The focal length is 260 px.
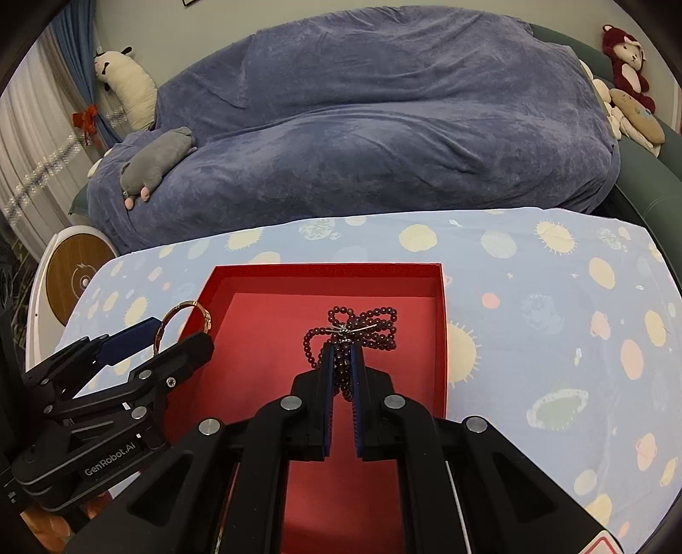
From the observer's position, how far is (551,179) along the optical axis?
1.923 feet

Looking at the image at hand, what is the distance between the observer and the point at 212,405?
8.89 inches

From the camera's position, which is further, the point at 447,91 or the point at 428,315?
the point at 447,91

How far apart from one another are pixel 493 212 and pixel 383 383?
12.91 inches

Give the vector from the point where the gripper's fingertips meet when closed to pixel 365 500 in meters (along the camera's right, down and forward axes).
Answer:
(0.017, 0.126, 0.023)

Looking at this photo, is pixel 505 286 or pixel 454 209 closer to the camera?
pixel 505 286

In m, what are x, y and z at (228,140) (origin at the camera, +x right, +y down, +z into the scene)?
(-0.514, -0.661, 0.977)

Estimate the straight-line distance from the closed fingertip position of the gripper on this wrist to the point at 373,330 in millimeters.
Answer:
30

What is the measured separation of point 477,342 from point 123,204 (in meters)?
1.339

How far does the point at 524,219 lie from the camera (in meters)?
0.293

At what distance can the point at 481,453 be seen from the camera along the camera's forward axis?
0.053m

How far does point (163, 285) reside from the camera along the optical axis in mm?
366

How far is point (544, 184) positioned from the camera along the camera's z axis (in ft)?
1.991

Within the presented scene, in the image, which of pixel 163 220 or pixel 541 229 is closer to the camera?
pixel 541 229

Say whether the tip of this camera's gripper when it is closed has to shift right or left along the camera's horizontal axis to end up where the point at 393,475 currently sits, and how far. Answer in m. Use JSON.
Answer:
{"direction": "right", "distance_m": 0.038}

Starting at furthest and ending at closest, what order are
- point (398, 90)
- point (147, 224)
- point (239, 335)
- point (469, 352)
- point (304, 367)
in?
point (147, 224), point (398, 90), point (239, 335), point (304, 367), point (469, 352)

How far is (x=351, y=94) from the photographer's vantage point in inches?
32.94

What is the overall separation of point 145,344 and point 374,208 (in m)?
0.723

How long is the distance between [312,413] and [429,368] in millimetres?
160

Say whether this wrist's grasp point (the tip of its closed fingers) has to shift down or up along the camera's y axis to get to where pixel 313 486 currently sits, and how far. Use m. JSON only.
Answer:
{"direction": "down", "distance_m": 0.122}

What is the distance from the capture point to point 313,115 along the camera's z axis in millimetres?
856

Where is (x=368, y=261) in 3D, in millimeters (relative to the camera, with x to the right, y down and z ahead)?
(30, -30, 304)

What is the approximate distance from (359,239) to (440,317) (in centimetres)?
16.2

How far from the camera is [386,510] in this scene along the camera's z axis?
0.144m

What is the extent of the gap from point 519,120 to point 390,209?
0.561 metres

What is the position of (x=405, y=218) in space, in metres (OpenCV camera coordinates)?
(0.083, -0.091, 0.336)

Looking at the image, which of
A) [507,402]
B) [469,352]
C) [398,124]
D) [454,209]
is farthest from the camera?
[454,209]
